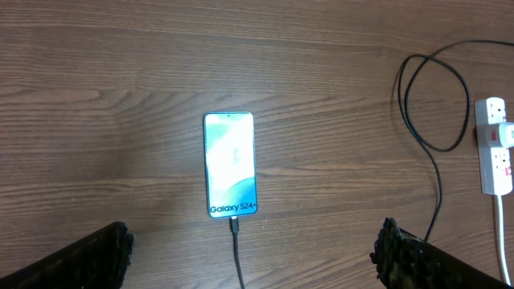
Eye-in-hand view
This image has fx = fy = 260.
Prompt: Look at the socket: is the phone to its left or its right in the photo?
Response: Left.

Prompt: I'm curious, is the phone narrower than 2 inches? Write 1 for yes and 0 for no.
Response: 0

